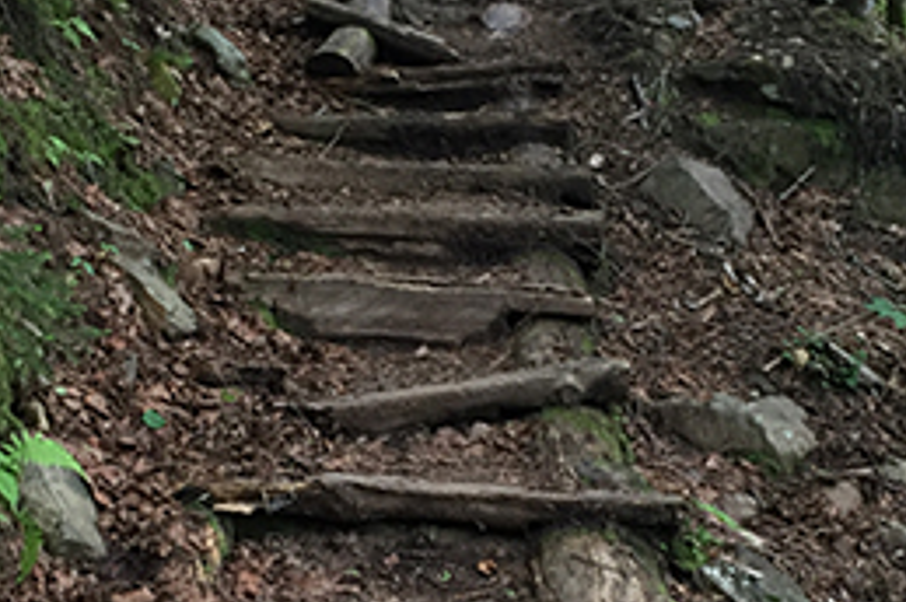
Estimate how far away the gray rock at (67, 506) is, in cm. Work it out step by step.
Endpoints: (38, 463), (88, 562)
Real size ≈ 31.1 cm
Size in the image = √((88 − 38)² + (562 − 463)²) = 111 px
Focal length ≈ 1290 px
Distance = focal length × real size / size in the image = 1290 × 31.1 / 111 = 361.4 cm
